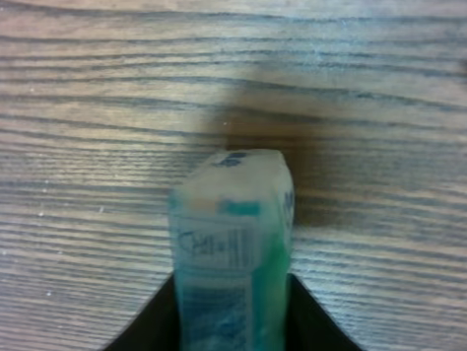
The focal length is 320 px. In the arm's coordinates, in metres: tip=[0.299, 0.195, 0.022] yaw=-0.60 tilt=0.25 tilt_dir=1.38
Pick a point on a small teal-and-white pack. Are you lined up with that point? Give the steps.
Small teal-and-white pack: pixel (231, 233)
Where the gripper would land: (243, 289)
Offset right in the picture: about -0.001 m
Offset up in the picture: about 0.027 m
Picture right, in the arm's axes = (cos(yaw), sin(yaw)) = (cos(-0.60), sin(-0.60)) = (0.825, -0.565)
Picture up, in the arm's axes = (-sin(yaw), cos(yaw)) = (0.565, 0.825)
Move = offset right * picture right + offset up * picture up = -0.001 * (0.825, -0.565) + 0.027 * (0.565, 0.825) = (0.014, 0.023) m
Target = tip + move = (0.299, 0.195) + (0.014, 0.023) = (0.313, 0.218) m
Distance to move = sqrt(0.014^2 + 0.023^2) = 0.027 m
Lined up (within 0.02 m)? 0.027 >= 0.02, so no
